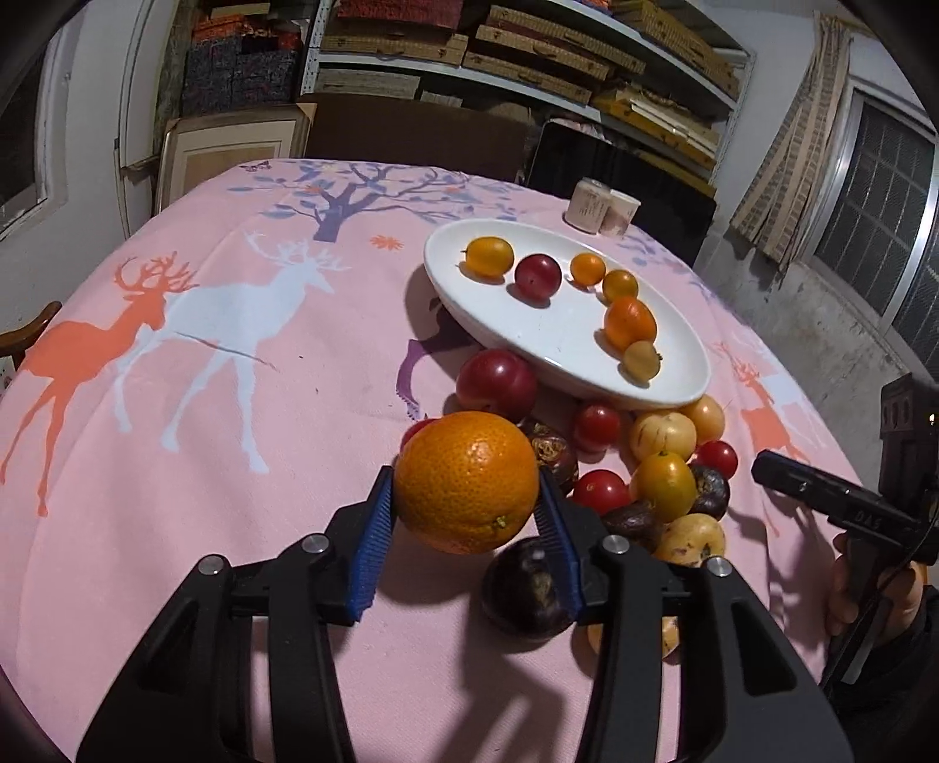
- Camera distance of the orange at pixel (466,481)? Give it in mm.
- I'd say 95 millimeters.
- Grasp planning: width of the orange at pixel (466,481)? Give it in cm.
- Close to 4.4 centimeters.
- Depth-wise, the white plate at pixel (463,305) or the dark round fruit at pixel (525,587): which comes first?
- The dark round fruit, it seems.
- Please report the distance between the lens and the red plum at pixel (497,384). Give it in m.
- Around 0.172 meters.
